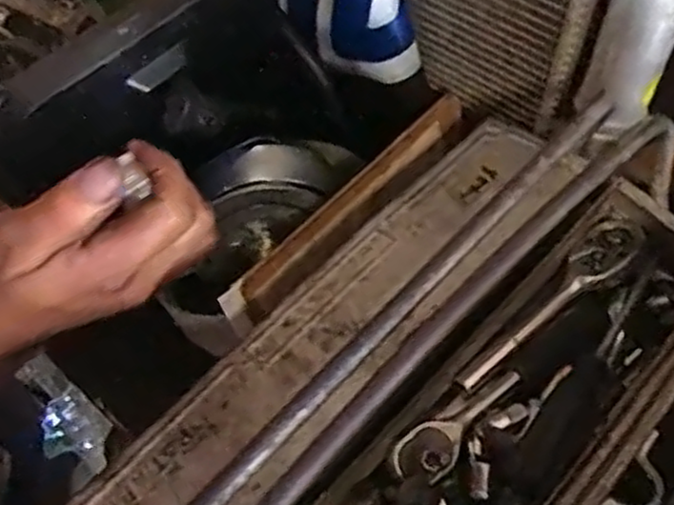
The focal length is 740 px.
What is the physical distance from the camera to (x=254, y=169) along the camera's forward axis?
47.7cm

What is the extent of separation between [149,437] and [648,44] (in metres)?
0.33

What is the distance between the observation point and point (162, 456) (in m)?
0.35

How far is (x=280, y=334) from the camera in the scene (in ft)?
1.25

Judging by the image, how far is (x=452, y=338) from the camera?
1.258 feet

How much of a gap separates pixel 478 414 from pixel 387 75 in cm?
25.7

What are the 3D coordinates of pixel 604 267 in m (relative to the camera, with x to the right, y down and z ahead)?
(0.157, 0.009, 0.435)

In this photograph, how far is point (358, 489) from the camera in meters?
0.37

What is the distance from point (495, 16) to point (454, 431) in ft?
0.88

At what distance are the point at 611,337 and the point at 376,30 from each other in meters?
0.26

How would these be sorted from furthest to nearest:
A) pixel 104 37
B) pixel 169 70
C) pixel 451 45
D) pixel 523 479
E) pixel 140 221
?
1. pixel 451 45
2. pixel 169 70
3. pixel 104 37
4. pixel 523 479
5. pixel 140 221

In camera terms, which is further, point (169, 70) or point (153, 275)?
point (169, 70)

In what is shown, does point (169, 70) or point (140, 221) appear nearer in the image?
point (140, 221)

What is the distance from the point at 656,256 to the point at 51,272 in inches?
13.21

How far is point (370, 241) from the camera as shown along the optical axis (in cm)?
41.6

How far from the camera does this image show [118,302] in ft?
1.14

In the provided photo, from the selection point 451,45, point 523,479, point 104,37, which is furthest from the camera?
point 451,45

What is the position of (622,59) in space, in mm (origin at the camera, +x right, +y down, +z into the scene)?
(159, -108, 413)

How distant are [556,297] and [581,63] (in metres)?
0.15

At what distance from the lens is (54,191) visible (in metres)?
0.31

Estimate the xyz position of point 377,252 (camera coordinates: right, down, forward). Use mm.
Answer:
(22, 0, 413)

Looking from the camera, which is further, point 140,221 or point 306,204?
point 306,204

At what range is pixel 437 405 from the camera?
0.40m
